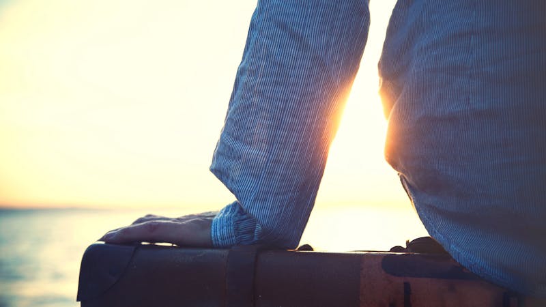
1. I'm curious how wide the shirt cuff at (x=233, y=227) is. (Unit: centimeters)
6
